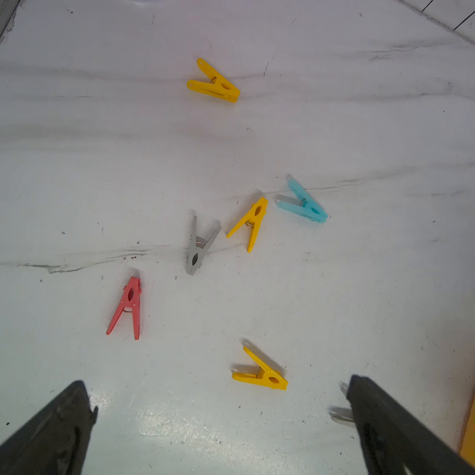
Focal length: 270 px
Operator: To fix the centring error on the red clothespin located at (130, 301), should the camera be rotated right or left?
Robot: Left
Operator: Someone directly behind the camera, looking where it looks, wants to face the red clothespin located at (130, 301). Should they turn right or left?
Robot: Left
